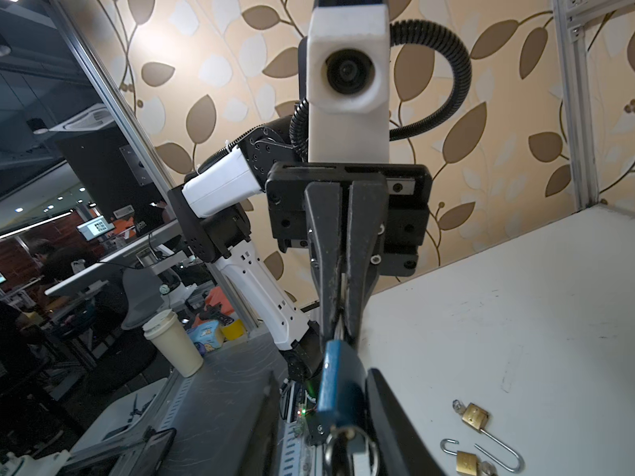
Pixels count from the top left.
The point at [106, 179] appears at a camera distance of 770 mm.
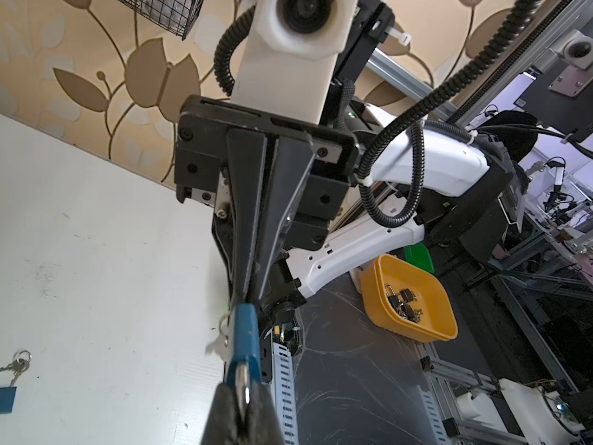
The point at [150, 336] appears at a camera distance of 438 mm.
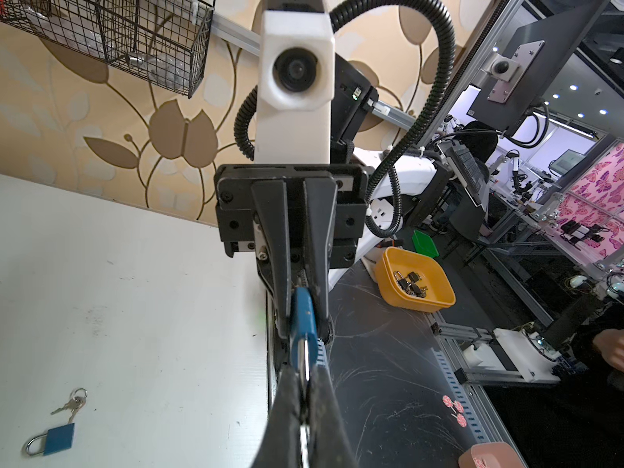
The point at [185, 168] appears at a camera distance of 661 mm.
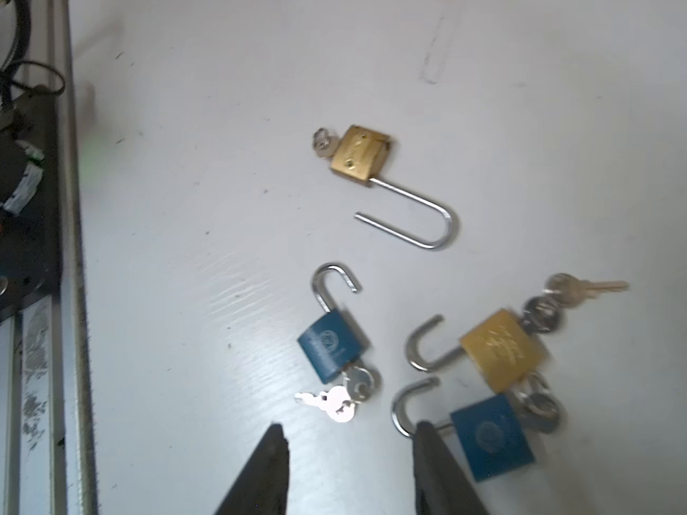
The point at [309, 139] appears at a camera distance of 230 mm.
